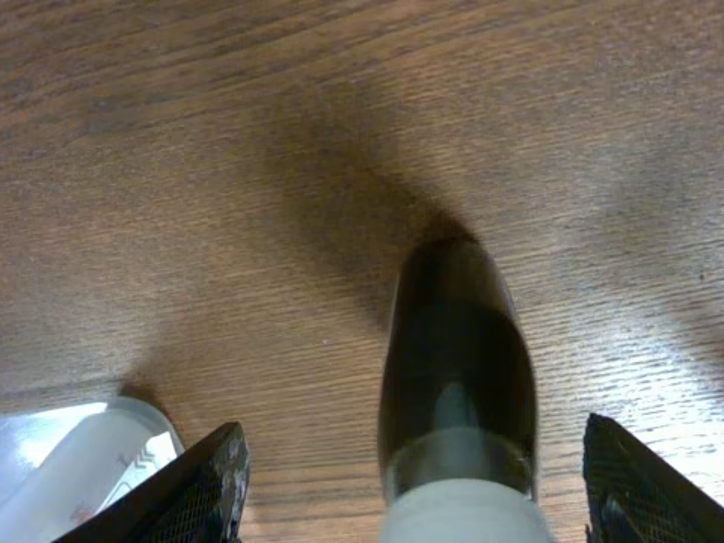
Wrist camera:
How far off is the surface at column 227, row 302 from whoever took this picture? 6.8 inches or so.
How far off is the surface at column 684, row 435 from whoever took this picture? 6.7 inches or so.
How far off is the surface at column 445, row 368 from whoever took this picture? 3.8 inches or so.
How far off is the surface at column 227, row 76 from whoever took this picture? 5.7 inches or so.
How far off is the surface at column 177, row 119 from whoever took this picture? 5.9 inches or so.
How far off is the surface at column 309, row 279 from whoever took this picture? 6.5 inches or so.
What's the z-distance of the surface at column 331, row 297 from the camera? Depth: 6.6 inches.
Please give distance of the surface at column 445, row 368 from the surface at column 227, row 76. Around 4.1 inches.
